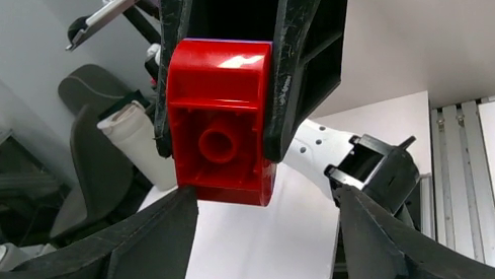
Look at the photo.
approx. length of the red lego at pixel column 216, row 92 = 6.0 cm.
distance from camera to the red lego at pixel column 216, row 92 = 13.1 cm.
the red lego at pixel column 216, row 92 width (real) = 3.2 cm.
